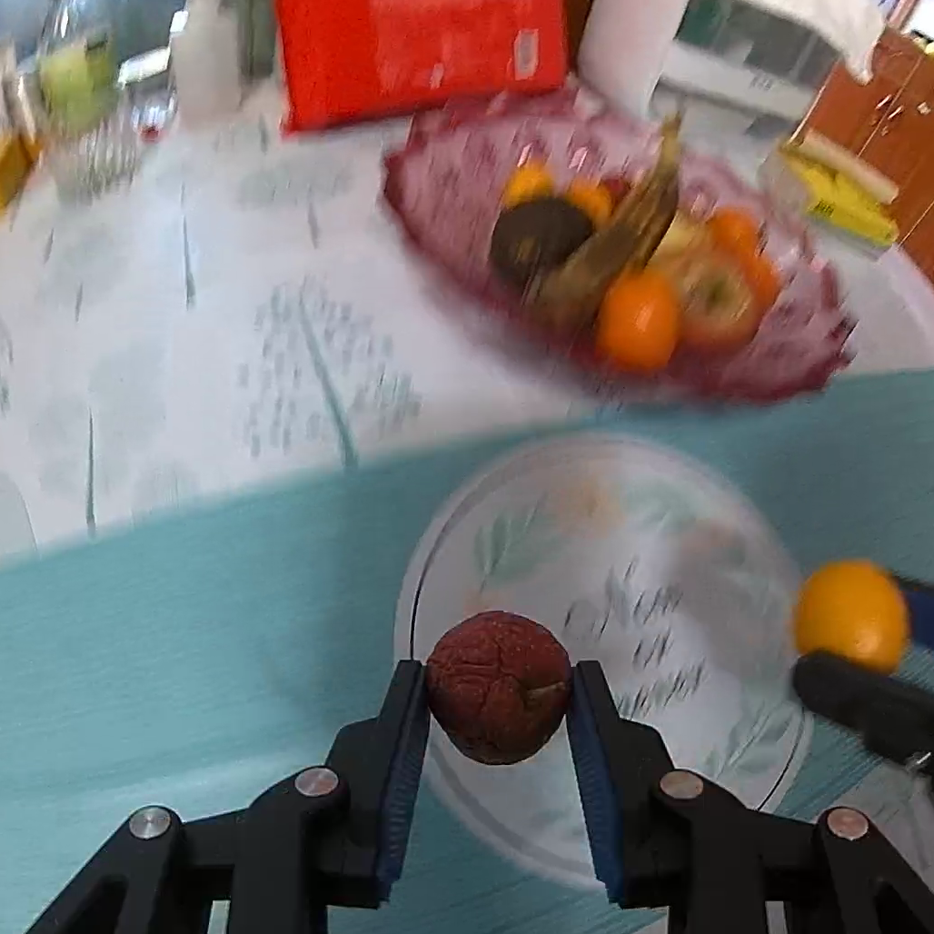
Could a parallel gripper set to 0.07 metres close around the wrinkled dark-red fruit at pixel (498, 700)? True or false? True
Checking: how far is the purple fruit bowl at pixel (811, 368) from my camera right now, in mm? ~233 millimetres
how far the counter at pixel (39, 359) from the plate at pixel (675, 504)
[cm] ~36.6 centimetres
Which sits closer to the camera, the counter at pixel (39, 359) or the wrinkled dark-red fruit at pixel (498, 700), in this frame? The wrinkled dark-red fruit
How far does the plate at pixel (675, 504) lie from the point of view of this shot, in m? ~0.265 metres
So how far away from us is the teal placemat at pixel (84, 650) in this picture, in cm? ~18.7 centimetres
